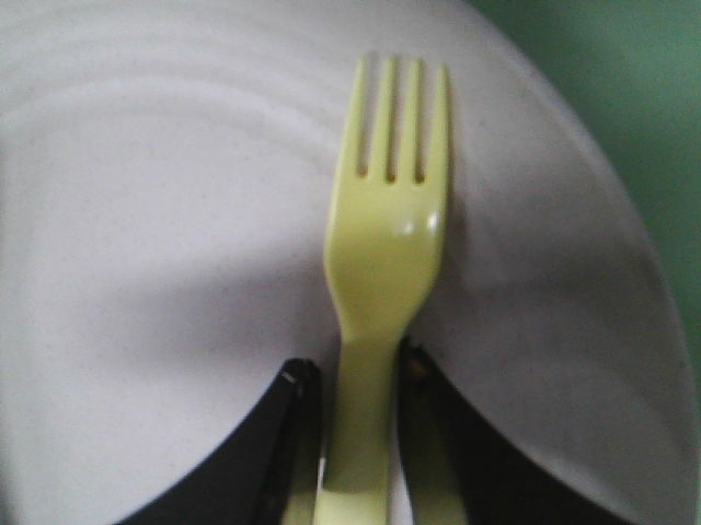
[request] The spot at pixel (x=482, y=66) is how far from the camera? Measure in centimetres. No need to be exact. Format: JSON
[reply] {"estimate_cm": 11}
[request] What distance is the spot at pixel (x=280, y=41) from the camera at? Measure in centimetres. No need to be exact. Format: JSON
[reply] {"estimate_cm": 12}
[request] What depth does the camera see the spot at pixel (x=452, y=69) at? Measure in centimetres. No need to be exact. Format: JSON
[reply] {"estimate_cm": 11}
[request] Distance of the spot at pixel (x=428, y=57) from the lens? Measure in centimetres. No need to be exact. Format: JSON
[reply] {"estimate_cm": 11}
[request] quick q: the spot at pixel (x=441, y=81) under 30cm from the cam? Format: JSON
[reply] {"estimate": true}
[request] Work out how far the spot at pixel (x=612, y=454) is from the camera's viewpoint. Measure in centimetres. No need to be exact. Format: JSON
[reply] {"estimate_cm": 12}
